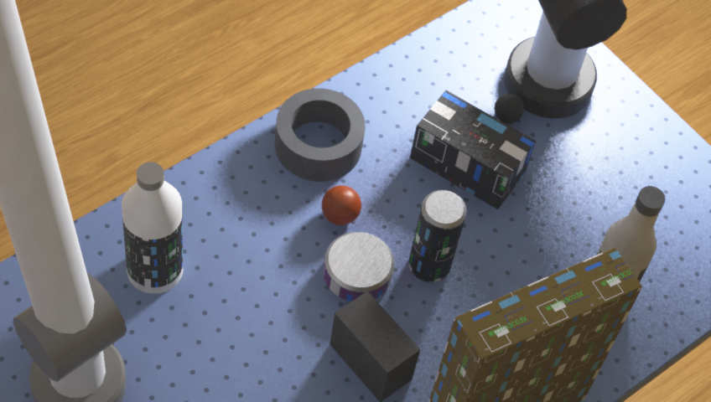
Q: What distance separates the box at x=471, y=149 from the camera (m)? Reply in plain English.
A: From where the picture was taken, the box at x=471, y=149 is about 1.81 m away.
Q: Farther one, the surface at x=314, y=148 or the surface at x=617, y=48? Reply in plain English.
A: From the camera's viewpoint, the farther of the surface at x=314, y=148 and the surface at x=617, y=48 is the surface at x=617, y=48.
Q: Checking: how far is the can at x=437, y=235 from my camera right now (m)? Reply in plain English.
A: The distance from the camera to the can at x=437, y=235 comes out to 1.69 m.
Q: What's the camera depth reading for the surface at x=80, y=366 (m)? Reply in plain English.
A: The range from the camera to the surface at x=80, y=366 is 1.56 m.
